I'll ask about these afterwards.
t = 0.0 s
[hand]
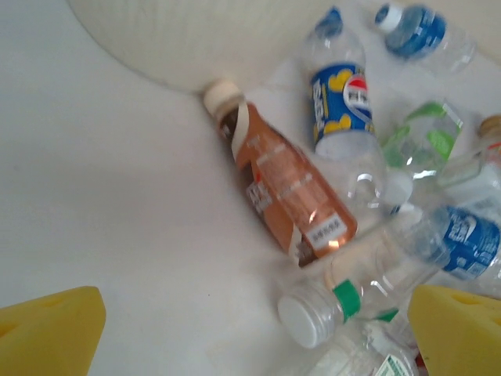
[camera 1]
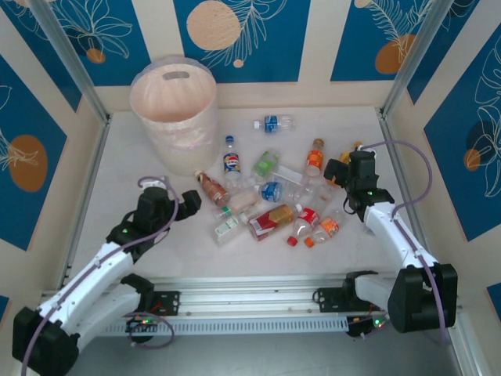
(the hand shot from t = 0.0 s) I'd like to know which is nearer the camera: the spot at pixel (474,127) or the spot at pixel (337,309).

The spot at pixel (337,309)

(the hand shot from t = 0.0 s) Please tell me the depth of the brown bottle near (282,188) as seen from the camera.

225 millimeters

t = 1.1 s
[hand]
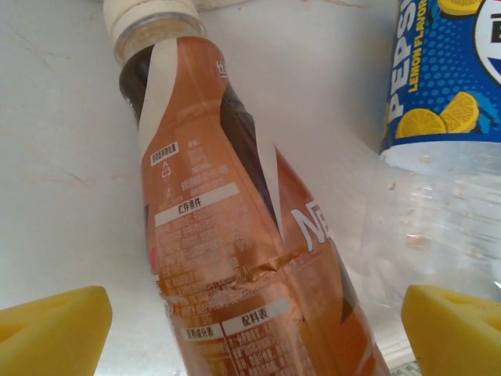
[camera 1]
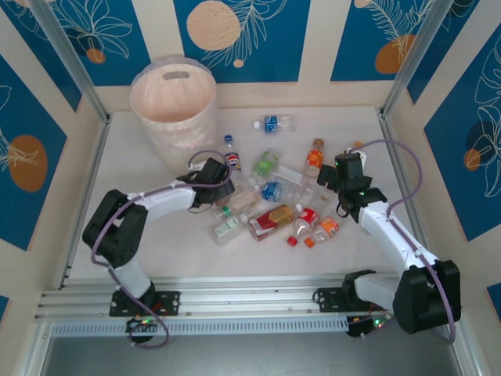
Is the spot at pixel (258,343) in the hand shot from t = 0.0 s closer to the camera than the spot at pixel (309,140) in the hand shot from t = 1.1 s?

No

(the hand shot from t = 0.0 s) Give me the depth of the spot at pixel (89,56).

244 millimeters

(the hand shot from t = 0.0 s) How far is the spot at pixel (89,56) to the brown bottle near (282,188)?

186 millimeters

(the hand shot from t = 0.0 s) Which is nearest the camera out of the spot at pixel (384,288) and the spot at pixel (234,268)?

The spot at pixel (234,268)

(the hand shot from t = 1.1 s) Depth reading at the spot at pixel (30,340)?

63 millimeters

